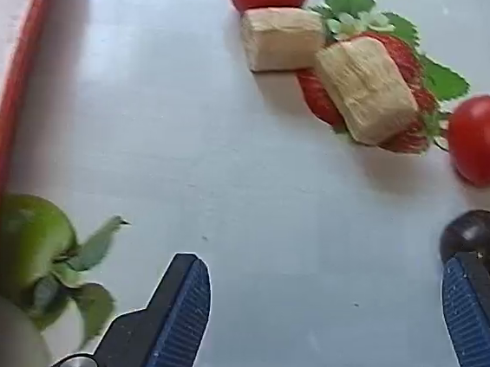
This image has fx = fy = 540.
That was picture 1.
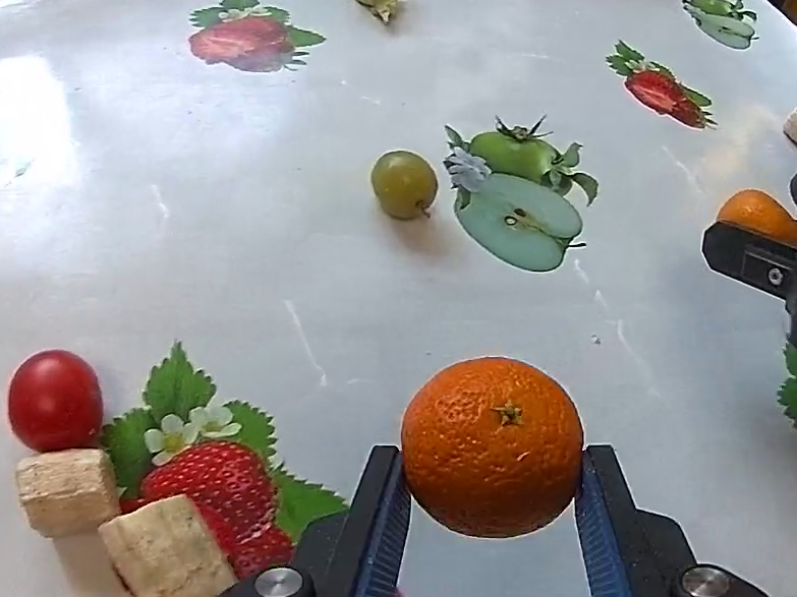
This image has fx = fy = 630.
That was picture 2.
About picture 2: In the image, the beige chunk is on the left.
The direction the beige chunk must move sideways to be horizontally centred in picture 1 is left.
